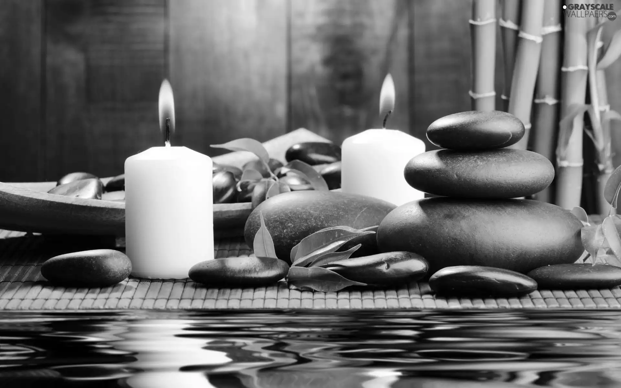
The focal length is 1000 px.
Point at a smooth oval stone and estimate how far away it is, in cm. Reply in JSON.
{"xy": [483, 232], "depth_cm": 52.9}
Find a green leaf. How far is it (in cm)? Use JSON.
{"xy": [327, 239], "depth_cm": 53.6}
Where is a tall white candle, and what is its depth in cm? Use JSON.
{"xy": [168, 205], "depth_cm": 55.3}
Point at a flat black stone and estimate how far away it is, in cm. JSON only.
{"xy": [479, 173], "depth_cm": 53.5}
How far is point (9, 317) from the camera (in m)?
0.470
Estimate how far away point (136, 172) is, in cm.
55.6
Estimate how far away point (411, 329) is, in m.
0.459
